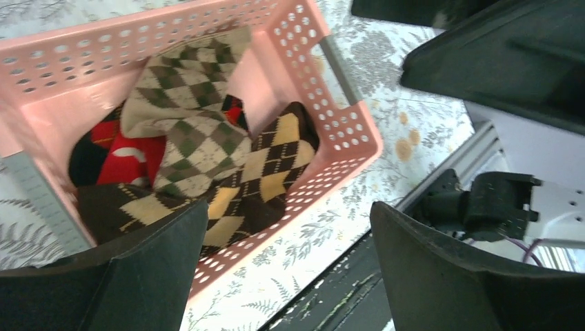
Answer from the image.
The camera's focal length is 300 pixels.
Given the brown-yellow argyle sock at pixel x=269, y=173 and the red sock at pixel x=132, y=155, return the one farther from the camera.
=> the brown-yellow argyle sock
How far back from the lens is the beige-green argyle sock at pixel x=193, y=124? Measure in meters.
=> 0.228 meters
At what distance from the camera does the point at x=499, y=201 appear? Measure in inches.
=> 14.7 inches
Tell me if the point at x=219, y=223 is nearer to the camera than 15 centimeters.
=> no
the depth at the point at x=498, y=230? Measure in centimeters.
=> 37.1 centimeters
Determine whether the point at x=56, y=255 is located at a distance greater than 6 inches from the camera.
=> yes
